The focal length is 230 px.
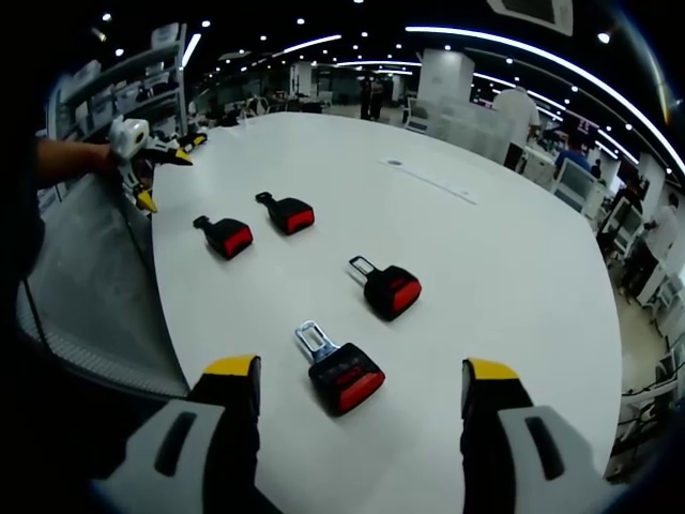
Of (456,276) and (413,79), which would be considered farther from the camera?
(413,79)

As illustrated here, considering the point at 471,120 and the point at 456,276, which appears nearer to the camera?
the point at 456,276

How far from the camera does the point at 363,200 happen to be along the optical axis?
15.89 inches

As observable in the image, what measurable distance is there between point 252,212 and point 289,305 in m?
0.21

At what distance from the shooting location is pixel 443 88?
340.0cm

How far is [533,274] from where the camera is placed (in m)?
0.29

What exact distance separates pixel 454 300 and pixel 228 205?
16.09 inches

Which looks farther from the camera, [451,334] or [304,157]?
[304,157]

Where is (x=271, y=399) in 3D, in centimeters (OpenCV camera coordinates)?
(-6.6, 11.7, 15.7)

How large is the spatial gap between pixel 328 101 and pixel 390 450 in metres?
5.85

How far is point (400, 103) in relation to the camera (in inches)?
164.50

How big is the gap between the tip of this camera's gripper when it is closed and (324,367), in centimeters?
4.9

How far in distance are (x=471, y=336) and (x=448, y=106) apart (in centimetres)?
120.9

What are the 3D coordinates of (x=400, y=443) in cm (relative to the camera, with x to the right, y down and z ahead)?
(4.1, 14.8, 13.6)

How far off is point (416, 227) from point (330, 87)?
5.88 meters

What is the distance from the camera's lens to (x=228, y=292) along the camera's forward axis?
0.772ft

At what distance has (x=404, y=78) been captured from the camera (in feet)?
12.50

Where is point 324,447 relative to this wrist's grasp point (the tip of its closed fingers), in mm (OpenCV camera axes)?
(-24, 84, 7)

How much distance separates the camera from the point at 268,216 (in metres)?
0.35

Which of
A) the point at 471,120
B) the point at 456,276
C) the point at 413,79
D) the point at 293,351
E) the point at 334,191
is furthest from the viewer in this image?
the point at 413,79

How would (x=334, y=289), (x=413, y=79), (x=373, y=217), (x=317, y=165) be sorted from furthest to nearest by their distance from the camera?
(x=413, y=79) → (x=317, y=165) → (x=373, y=217) → (x=334, y=289)

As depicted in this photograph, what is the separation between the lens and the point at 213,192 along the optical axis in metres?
0.42

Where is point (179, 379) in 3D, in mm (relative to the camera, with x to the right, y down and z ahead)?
(-173, 120, 157)

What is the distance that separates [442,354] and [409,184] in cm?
38.7

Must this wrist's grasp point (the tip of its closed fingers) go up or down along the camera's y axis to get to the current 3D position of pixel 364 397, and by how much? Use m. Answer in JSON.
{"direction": "down", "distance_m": 0.047}

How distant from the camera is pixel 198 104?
3143 millimetres

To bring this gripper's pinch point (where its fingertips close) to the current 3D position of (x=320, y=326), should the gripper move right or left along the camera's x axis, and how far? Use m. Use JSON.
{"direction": "left", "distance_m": 0.033}
